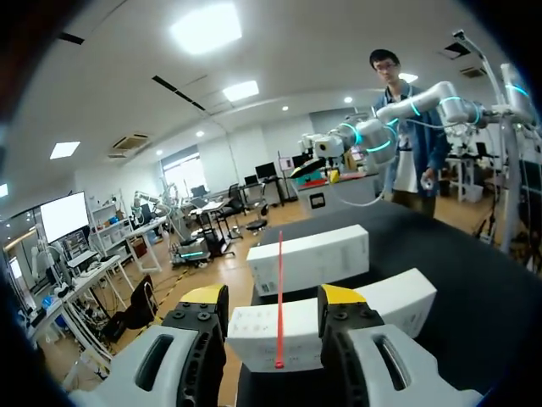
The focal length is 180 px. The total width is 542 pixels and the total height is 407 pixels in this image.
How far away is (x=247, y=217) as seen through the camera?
14.995 ft

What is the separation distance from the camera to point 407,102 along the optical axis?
58.3cm

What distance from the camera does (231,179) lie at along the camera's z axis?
5205 mm

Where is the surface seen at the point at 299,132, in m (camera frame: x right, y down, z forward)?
(0.718, -2.291, 4.967)

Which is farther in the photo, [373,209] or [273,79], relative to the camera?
[273,79]

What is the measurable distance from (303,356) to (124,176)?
18.503 ft

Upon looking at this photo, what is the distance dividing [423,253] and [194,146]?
5.819 m

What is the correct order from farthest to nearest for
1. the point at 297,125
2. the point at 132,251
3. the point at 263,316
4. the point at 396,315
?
the point at 297,125 > the point at 132,251 > the point at 263,316 > the point at 396,315

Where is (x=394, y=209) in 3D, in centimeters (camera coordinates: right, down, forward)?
(54.9, 0.0, 69.8)

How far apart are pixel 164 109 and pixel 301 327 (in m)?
3.431

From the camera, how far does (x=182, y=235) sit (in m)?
2.524

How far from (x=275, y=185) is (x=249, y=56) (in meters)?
3.574

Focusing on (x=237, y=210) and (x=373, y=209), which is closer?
(x=373, y=209)

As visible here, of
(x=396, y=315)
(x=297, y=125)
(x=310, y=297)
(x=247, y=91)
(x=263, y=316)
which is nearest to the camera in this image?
(x=396, y=315)

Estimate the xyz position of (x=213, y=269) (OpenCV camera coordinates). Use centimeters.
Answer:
(-82.8, 80.2, 223.2)

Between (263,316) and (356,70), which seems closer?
(263,316)

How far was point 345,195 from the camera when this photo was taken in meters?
1.864

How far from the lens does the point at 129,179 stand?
12.723 ft

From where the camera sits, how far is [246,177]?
486.5cm

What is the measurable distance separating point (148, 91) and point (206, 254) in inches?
99.79

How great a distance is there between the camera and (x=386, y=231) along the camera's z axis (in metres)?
0.551

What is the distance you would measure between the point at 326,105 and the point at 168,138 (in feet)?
14.162

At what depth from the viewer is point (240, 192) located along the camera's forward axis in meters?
5.210
